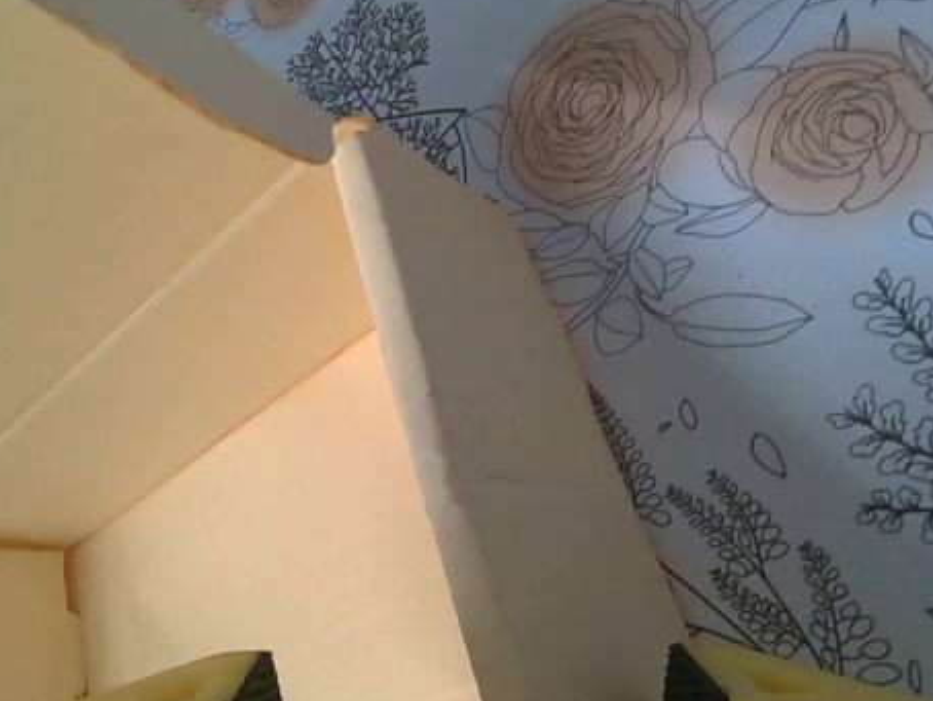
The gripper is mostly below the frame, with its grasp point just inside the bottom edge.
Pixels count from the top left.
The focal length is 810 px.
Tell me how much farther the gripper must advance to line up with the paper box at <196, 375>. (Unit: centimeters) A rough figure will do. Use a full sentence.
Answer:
Projected onto the approach axis, the distance from the fingertips to the paper box at <196, 375> comes to 7 centimeters.
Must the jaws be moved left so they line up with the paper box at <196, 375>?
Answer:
Yes
